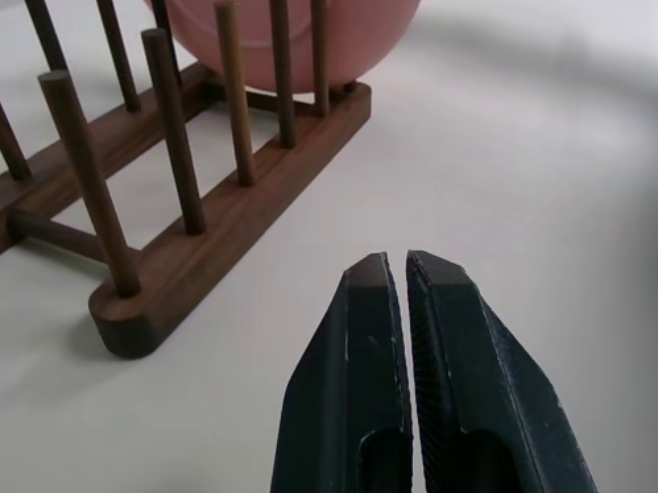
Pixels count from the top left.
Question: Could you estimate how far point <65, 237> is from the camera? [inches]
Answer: approx. 8.7 inches

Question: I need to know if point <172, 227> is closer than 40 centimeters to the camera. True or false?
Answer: true

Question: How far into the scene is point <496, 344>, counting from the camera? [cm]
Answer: approx. 7.1 centimeters

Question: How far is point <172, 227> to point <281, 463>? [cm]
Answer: approx. 16.6 centimeters

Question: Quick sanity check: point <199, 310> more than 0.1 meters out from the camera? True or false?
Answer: true

